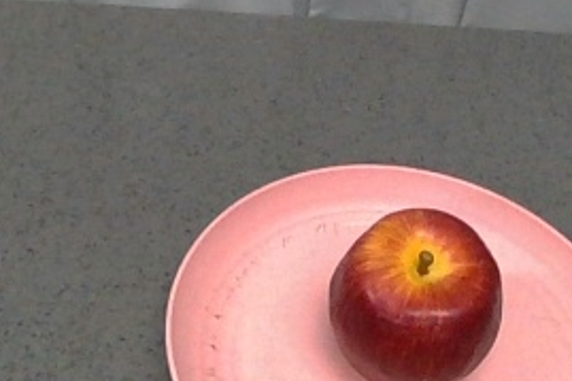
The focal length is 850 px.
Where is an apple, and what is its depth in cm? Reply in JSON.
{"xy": [415, 290], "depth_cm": 37.1}
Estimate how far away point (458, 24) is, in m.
0.714
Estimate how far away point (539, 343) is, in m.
0.430
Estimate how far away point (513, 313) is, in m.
0.444
